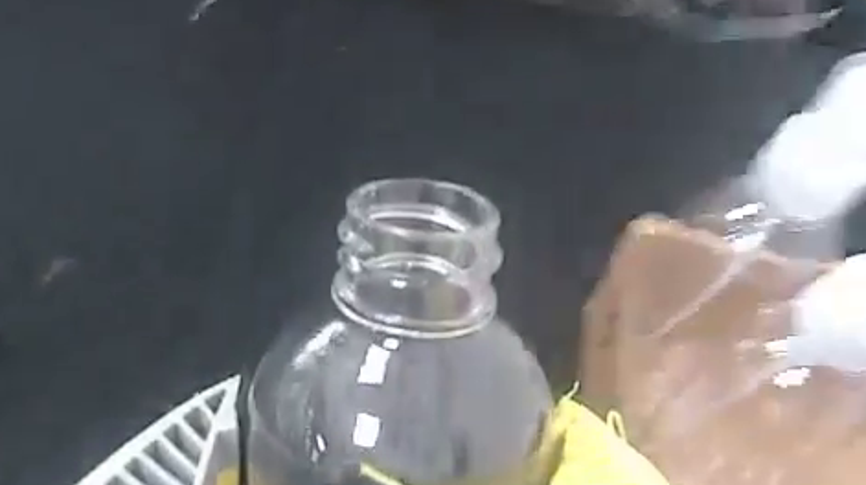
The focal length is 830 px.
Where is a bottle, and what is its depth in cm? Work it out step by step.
Position in the image: (405, 383)
Edge pixels: (247, 446), (541, 455)
Size in pixels = sqrt((541 - 247)^2 + (455 - 446)^2) = 294 px
Actual size: about 4.0 cm
Distance = focal length * actual size / size in pixels = 830 * 4.0 / 294 = 11.3 cm
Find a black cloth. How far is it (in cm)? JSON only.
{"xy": [67, 180], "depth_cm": 33.8}
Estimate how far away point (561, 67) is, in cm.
40.6
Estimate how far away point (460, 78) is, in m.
0.395
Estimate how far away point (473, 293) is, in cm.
10.3
